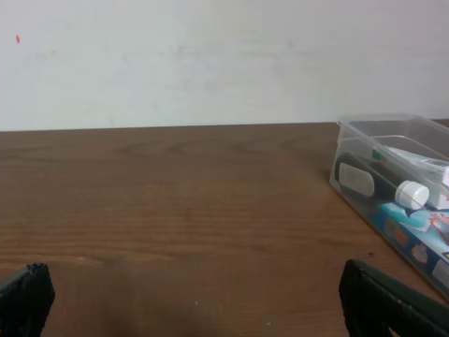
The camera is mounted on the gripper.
The camera is separated from the container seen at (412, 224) by 12.6 inches.
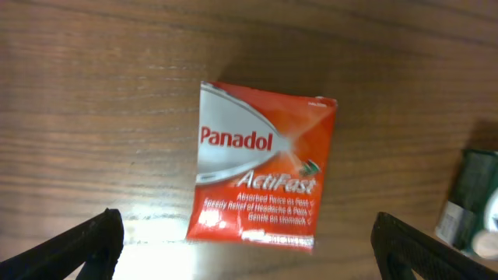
The camera is separated from the green Zam-Buk box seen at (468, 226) by 5.9 inches.
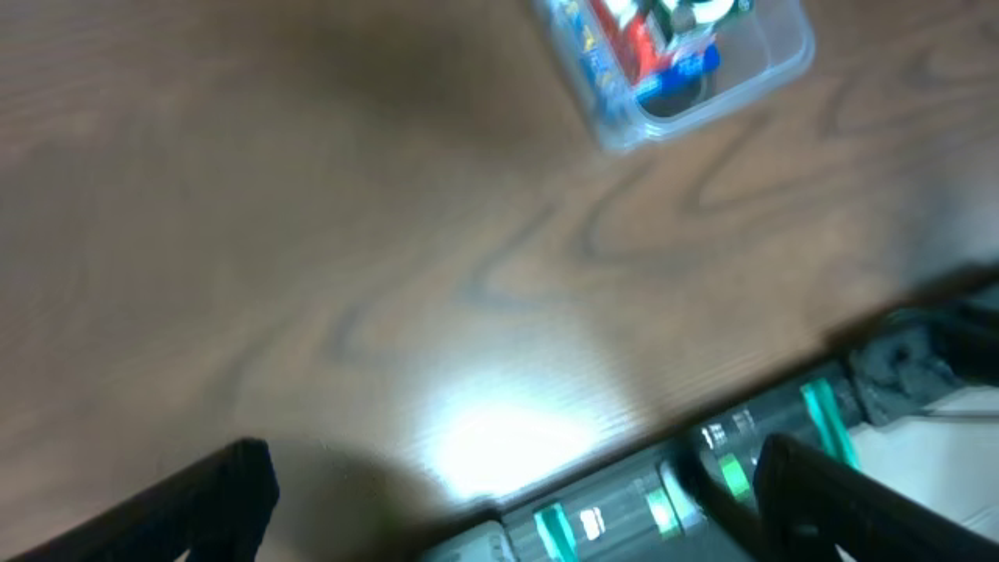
The camera is separated from the container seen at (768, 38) by 13.1 inches.
